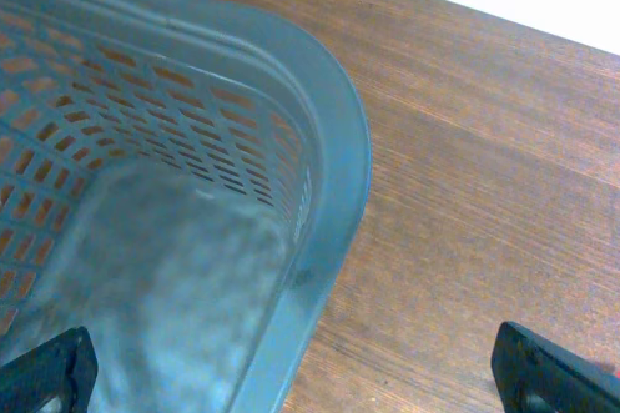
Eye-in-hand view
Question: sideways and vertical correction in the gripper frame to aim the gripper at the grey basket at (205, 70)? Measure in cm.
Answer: Aligning the claw with the grey basket at (205, 70) in the gripper's frame takes 4.0 cm left and 4.6 cm up.

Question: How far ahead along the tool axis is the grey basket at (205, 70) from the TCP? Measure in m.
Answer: About 0.118 m.

